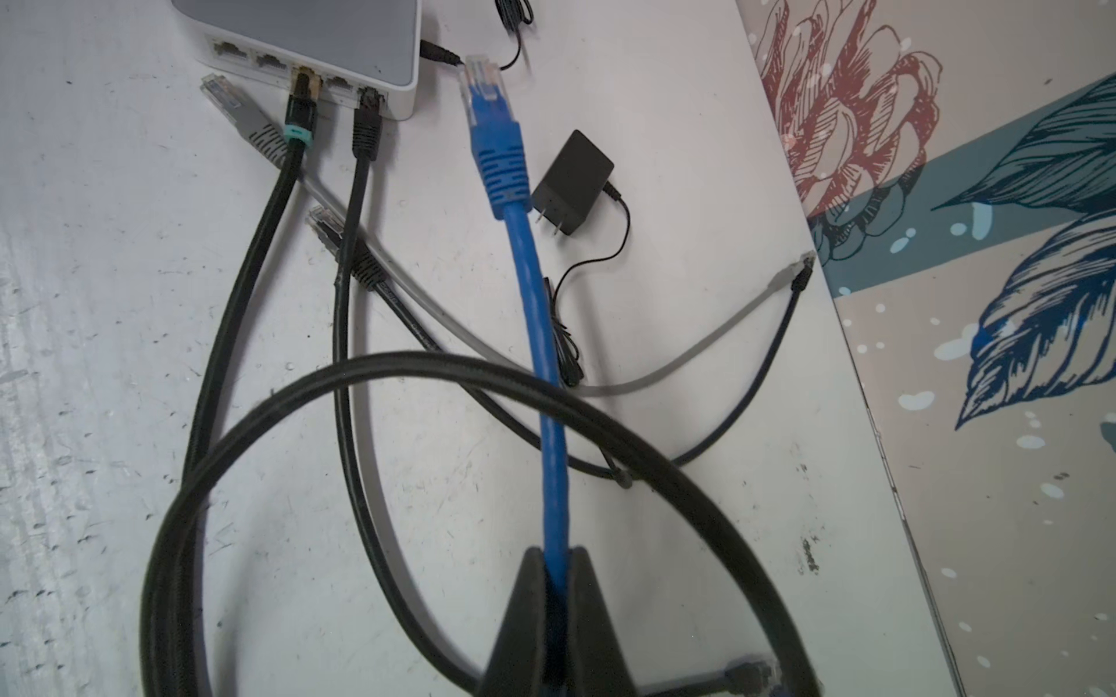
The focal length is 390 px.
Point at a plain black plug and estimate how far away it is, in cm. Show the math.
Location: (564, 197)
Edge pixels: (549, 220), (596, 148)
Size in the image = √((596 - 549)² + (220 - 148)²) = 86 px
Real size ≈ 5.5 cm
Depth = focal length · real size / size in the image = 390 · 5.5 / 86 = 24.9 cm
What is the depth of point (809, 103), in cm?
41.8
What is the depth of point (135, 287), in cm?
16.3
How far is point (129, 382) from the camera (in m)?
0.157
